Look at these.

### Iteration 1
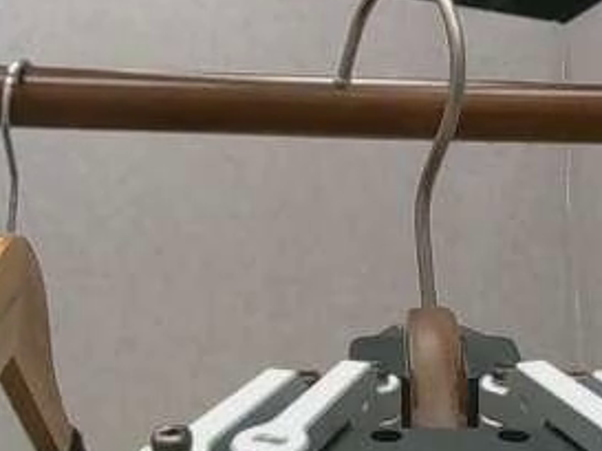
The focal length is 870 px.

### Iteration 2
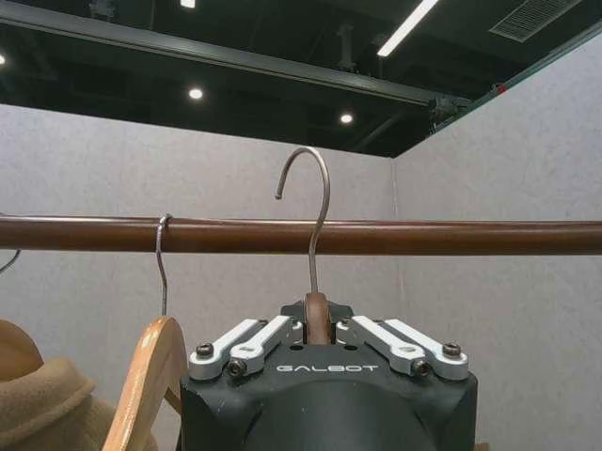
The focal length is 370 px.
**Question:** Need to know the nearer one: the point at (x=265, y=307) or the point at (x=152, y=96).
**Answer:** point at (x=265, y=307)

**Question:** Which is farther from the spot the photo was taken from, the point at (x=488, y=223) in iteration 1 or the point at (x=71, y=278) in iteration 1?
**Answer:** point at (x=488, y=223) in iteration 1

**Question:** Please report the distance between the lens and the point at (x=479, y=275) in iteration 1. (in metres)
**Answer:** 2.19

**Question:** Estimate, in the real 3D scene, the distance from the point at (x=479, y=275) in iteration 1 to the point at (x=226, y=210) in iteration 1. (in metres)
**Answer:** 0.67

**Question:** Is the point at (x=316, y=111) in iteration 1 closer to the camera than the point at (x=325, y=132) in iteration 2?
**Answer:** Yes

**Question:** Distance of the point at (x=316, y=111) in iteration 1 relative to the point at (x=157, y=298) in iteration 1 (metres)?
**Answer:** 1.65

